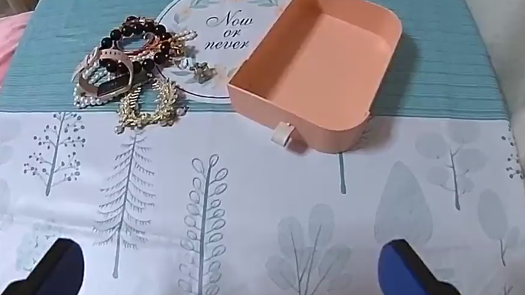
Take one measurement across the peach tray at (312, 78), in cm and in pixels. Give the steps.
Real size ≈ 13.9 cm
Opposite edges: (256, 46), (376, 93)
Size in pixels = sqrt((376 - 256)^2 + (93 - 46)^2) = 129 px
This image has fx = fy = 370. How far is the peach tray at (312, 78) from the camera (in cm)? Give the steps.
Depth = focal length * real size / size in pixels = 370 * 13.9 / 129 = 39.9 cm
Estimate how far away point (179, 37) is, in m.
0.446
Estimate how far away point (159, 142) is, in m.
0.386
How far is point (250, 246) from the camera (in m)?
0.326
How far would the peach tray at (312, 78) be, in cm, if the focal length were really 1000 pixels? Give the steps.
Depth = focal length * real size / size in pixels = 1000 * 13.9 / 129 = 107.8 cm
